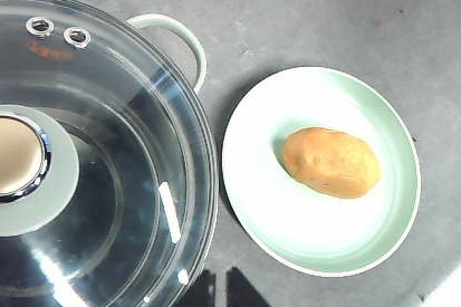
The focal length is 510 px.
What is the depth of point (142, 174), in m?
0.41
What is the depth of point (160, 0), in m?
0.51
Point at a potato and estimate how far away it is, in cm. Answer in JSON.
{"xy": [333, 162], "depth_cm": 45.6}
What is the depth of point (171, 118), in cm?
34.5
